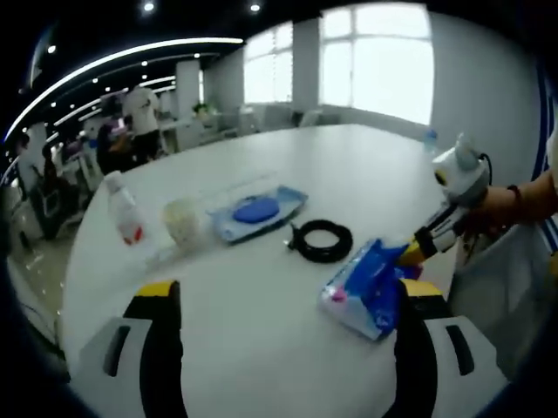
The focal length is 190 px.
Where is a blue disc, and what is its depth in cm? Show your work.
Position in the image: (256, 209)
Endpoints: (235, 210), (278, 210)
Apparent size = 278 - 235 = 43 px
Physical size ≈ 9.3 cm
Distance = focal length × physical size / apparent size = 190 × 9.3 / 43 = 41.1 cm
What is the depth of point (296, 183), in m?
0.530
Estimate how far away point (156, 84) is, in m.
3.701
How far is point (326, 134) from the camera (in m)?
1.183
